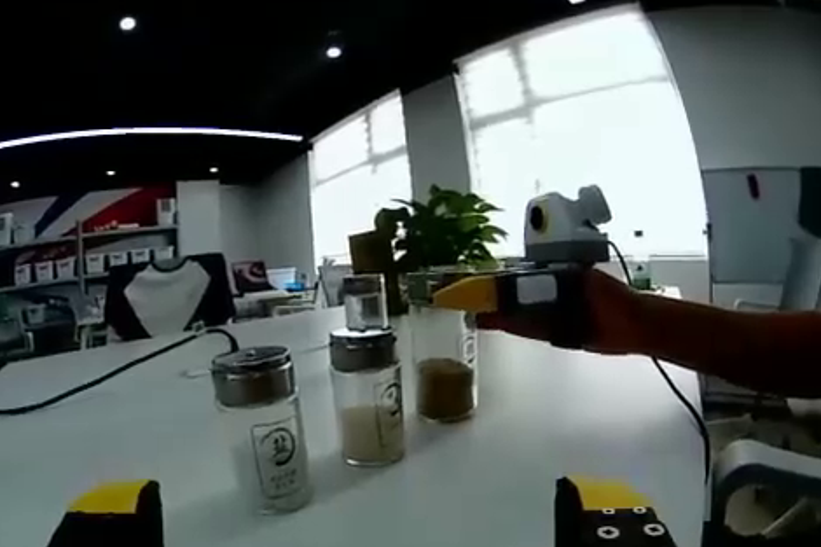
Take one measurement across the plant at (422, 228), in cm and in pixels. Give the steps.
Real size ≈ 32.1 cm
Edges: (380, 232), (490, 222)
Size in pixels = √((490 - 380)² + (232 - 222)²) = 110 px
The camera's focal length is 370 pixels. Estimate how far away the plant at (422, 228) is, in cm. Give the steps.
Depth = focal length × real size / size in pixels = 370 × 32.1 / 110 = 108.0 cm
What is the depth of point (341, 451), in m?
0.253
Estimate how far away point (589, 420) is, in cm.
24.7
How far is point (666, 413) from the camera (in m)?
0.221
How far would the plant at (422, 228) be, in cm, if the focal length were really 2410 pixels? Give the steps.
Depth = focal length × real size / size in pixels = 2410 × 32.1 / 110 = 703.3 cm
